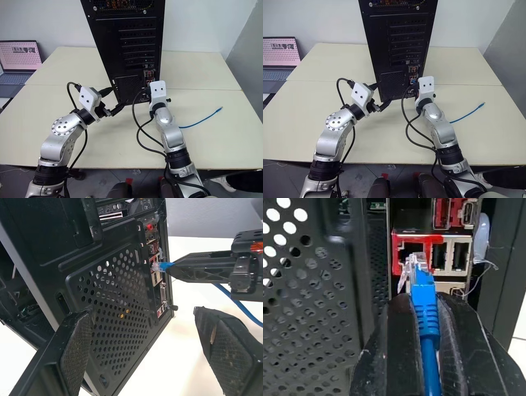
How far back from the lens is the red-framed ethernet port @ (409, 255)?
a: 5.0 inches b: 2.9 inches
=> a
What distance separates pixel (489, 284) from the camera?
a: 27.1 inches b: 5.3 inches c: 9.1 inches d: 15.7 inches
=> b
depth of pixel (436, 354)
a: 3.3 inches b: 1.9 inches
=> a
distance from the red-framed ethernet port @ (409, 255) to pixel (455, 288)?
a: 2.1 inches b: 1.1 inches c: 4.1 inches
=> b
